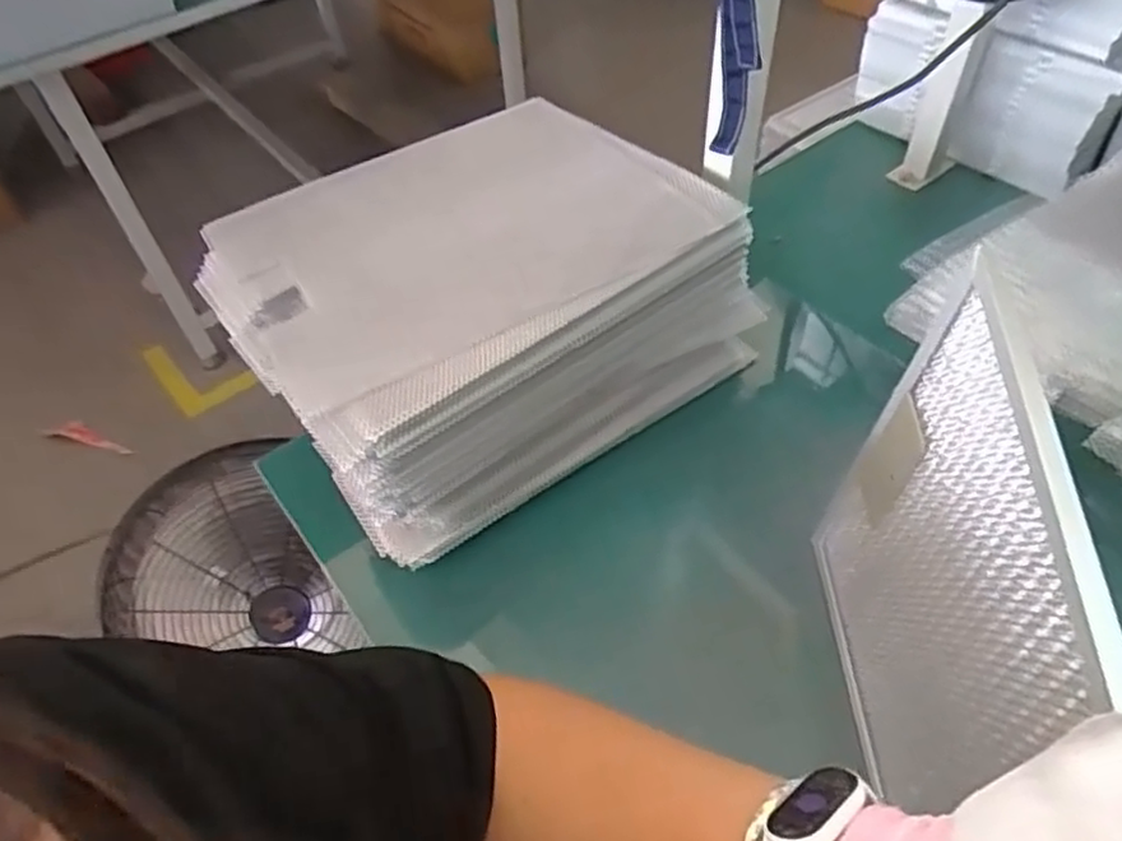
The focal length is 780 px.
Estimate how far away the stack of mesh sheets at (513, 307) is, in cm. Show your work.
Endpoints: (322, 462), (743, 203)
Real size: about 42.0 cm
Size in pixels = sqrt((743 - 322)^2 + (462 - 203)^2) = 494 px
Distance from the camera = focal length * real size / size in pixels = 780 * 42.0 / 494 = 66.3 cm
